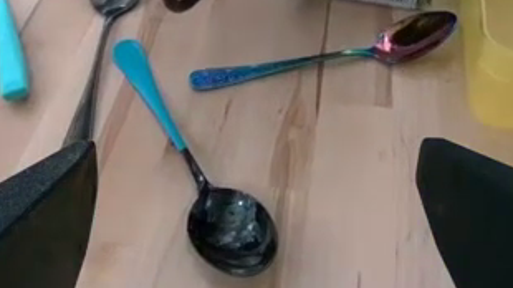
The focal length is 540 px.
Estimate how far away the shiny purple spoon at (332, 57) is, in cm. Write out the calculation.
True size ≈ 16.7 cm
Endpoints: (206, 90), (454, 27)
Size in pixels = √((454 - 206)² + (90 - 27)²) = 256 px
Depth = focal length × true size / size in pixels = 540 × 16.7 / 256 = 35.2 cm
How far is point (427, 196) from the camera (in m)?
0.103
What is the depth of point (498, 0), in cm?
37.8
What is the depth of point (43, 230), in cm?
8.1
